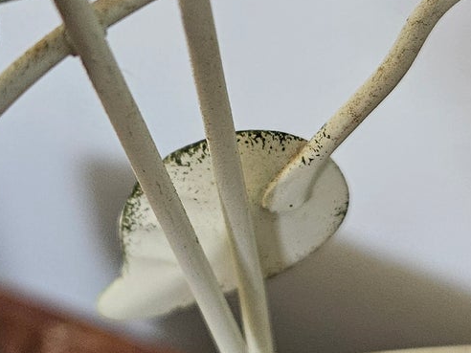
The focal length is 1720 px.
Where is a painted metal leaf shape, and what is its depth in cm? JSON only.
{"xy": [205, 215], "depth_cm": 27.5}
